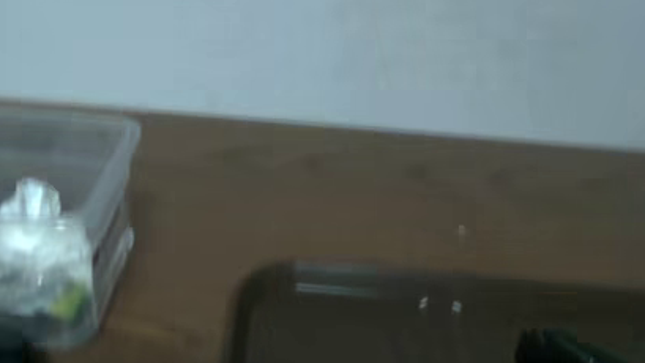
Is the surface at (x=139, y=33) set back farther from the camera than the surface at (x=309, y=284)? Return a boolean. True
Which has the lower depth value, the surface at (x=642, y=322) or the surface at (x=459, y=163)? The surface at (x=642, y=322)
The surface at (x=29, y=46) to the surface at (x=139, y=33), how far? 13.1 cm
